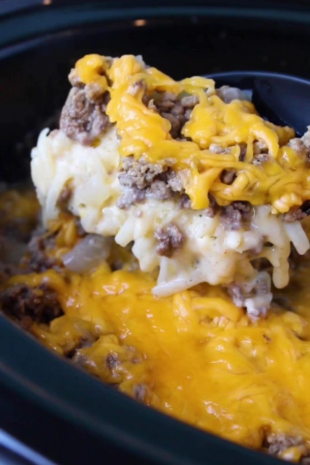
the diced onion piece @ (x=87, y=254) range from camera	30.1 cm
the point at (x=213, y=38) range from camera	36.1 cm
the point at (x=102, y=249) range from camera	30.2 cm
